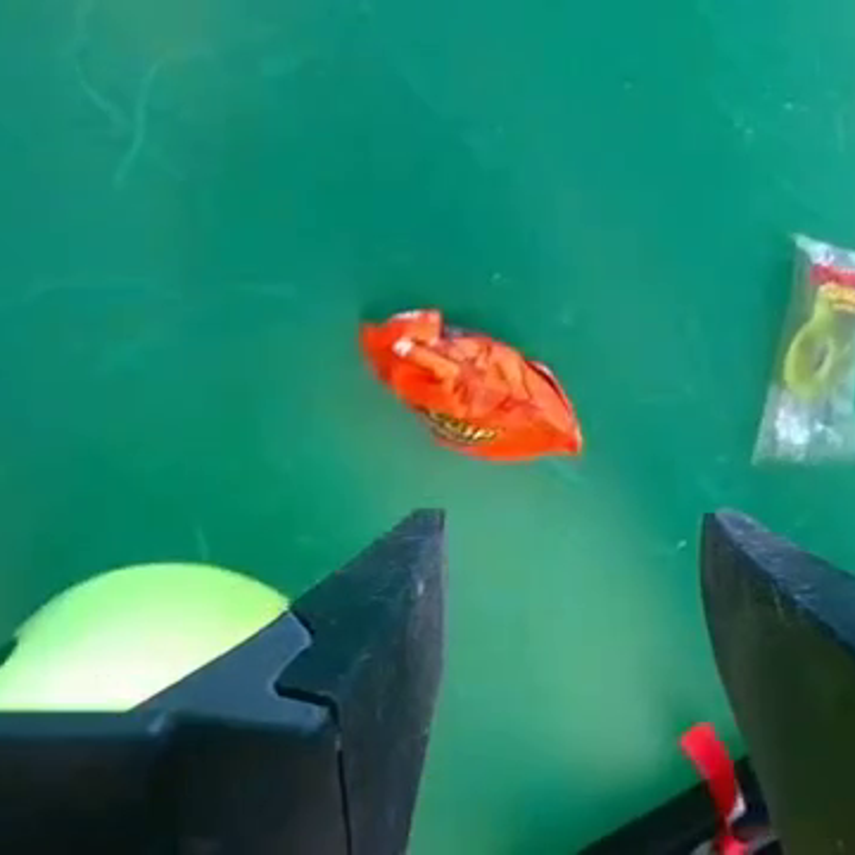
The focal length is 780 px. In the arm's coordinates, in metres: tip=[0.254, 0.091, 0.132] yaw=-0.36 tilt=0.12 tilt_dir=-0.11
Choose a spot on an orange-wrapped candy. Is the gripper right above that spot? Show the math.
Orange-wrapped candy: at (471, 388)
Spot straight below the gripper: (506, 345)
Error right in the picture ~ -0.011 m
Error up in the picture ~ -0.011 m
Picture right, in the arm's axes = (cos(yaw), sin(yaw)) = (cos(-0.36), sin(-0.36)) = (0.936, -0.352)
Picture up, in the arm's axes = (-sin(yaw), cos(yaw)) = (0.352, 0.936)
Move = error right * picture right + error up * picture up = -0.011 * (0.936, -0.352) + (-0.011) * (0.352, 0.936) = (-0.014, -0.006) m
Target = tip + move = (0.254, 0.091) + (-0.014, -0.006) = (0.240, 0.085) m
Distance to move = sqrt((-0.014)**2 + (-0.006)**2) = 0.015 m
Lined up (within 0.02 m)? 0.015 < 0.02, so yes
